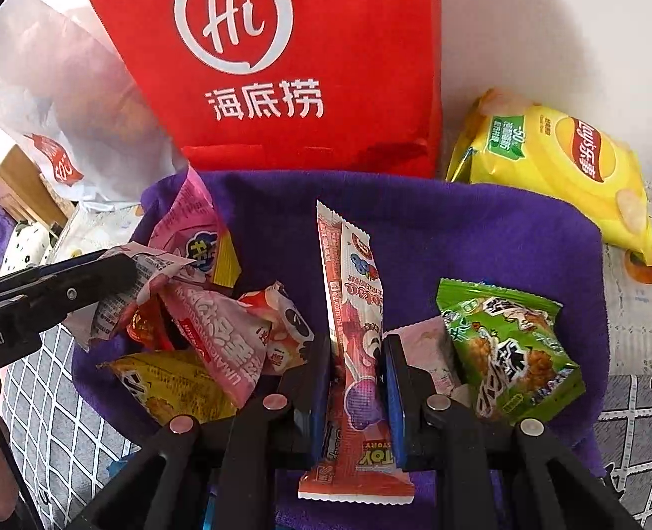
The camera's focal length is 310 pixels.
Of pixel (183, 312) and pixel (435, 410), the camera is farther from pixel (183, 312).
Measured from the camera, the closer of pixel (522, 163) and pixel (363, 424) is pixel (363, 424).
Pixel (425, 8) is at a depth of 0.10 metres.
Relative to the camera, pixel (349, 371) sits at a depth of 0.10 metres.
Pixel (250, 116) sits 0.20 metres from the camera.
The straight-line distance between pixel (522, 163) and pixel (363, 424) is 0.19 metres.
